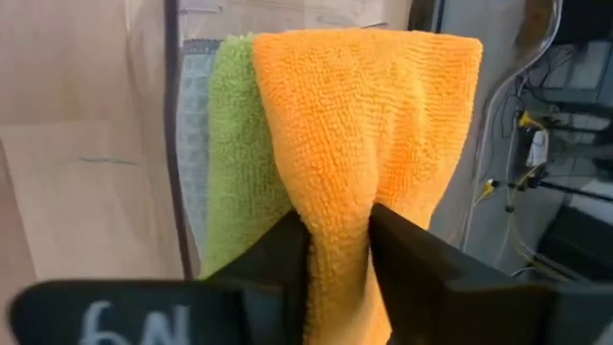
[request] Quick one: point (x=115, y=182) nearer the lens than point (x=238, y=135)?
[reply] nope
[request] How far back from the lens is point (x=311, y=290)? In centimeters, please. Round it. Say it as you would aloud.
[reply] nine centimetres
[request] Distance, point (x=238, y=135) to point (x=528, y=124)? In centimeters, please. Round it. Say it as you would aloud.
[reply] three hundred twenty-three centimetres
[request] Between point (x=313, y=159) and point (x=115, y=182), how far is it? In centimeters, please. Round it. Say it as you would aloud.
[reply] eleven centimetres
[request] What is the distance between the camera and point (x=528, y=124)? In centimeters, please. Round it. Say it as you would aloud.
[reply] two hundred sixty-seven centimetres
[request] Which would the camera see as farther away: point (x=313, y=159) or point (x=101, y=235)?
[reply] point (x=101, y=235)
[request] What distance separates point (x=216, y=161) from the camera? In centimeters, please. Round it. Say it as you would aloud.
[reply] eleven centimetres
